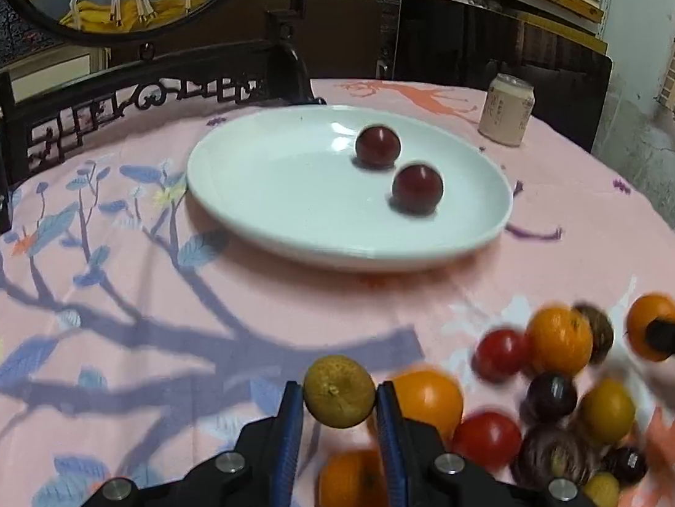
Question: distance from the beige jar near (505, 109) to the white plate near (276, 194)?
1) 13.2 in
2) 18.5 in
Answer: 1)

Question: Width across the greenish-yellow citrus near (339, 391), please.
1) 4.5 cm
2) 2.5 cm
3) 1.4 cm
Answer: 2)

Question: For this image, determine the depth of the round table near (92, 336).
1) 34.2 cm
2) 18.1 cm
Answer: 2)

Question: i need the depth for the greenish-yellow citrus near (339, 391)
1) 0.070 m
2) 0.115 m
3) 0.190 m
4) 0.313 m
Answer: 2)

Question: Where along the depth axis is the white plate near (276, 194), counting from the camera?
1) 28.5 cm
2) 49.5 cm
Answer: 1)

